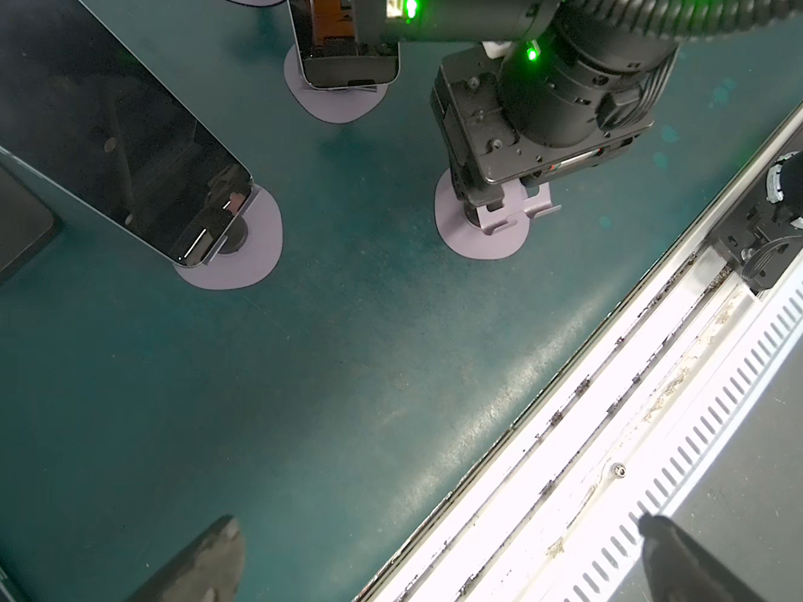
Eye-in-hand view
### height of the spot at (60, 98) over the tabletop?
133 millimeters

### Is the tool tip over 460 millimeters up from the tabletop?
nope

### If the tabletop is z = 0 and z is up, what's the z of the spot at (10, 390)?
0 millimeters

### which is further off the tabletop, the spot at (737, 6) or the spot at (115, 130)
the spot at (737, 6)

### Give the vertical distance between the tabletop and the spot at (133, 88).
118 millimeters

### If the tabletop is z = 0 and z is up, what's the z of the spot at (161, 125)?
104 millimeters

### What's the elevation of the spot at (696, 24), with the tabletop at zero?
238 millimeters

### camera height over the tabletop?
320 millimeters

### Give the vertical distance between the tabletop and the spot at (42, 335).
0 millimeters

